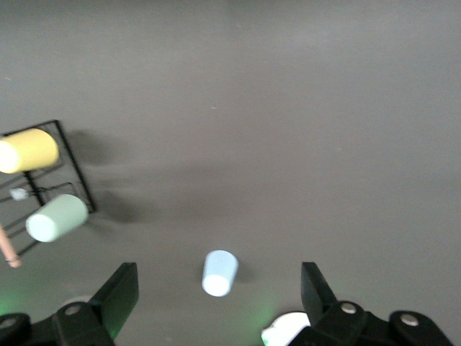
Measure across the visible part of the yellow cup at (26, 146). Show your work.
Physical size ≈ 7.4 cm
Edges: (23, 131), (31, 169)
Size in pixels = √((31 − 23)² + (169 − 131)²) = 39 px
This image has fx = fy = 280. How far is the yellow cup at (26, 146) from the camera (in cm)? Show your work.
Distance from the camera = focal length × physical size ÷ size in pixels = 280 × 7.4 ÷ 39 = 53.1 cm
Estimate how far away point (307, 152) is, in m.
0.579
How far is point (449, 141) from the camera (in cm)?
54.4
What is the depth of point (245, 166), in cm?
60.2
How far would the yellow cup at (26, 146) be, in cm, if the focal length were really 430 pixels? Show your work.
Distance from the camera = focal length × physical size ÷ size in pixels = 430 × 7.4 ÷ 39 = 81.6 cm
